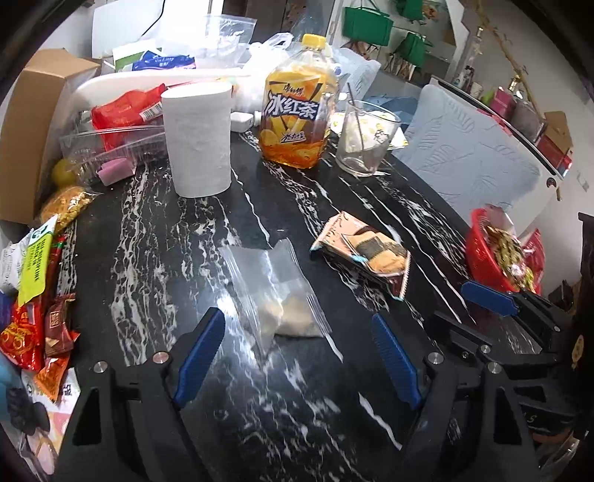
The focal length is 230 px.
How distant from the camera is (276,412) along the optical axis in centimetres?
13.6

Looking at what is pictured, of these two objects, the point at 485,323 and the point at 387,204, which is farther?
the point at 387,204

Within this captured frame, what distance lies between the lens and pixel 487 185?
0.44 metres

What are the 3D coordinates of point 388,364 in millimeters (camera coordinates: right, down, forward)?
(42, 51, 88)

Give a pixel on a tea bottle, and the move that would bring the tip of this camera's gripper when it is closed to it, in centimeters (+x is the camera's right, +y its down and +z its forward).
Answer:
(297, 111), offset (0.2, -21.0, 11.8)

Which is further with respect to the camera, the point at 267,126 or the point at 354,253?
the point at 267,126

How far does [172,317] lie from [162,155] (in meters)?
0.27

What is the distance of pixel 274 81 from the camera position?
22.5 cm

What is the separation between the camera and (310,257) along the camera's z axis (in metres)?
0.23

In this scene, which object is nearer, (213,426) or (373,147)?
(213,426)

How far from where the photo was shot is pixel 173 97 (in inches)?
5.98

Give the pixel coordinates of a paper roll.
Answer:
(199, 141)

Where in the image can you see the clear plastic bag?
[275,293]

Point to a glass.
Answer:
(366, 143)

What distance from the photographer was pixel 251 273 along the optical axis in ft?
0.54

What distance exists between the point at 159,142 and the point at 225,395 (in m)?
0.34

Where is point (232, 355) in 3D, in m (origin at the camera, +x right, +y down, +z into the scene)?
(-0.049, 0.081, 0.158)

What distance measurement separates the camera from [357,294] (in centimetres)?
21.1

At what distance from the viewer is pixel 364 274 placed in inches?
8.30

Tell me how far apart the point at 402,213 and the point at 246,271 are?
0.25 m

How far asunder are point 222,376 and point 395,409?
0.15 meters

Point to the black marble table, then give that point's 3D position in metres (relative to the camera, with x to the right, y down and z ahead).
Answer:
[141,267], at (-0.151, 0.016, 0.185)
